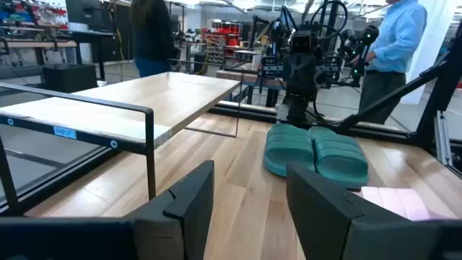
Going 4.4 cm along the direction the fingers point: short of the thin black metal frame bar seen at x=140, y=148 still?
Answer: yes
Is the thin black metal frame bar seen at x=140, y=148 further left than the gripper is?
Answer: yes
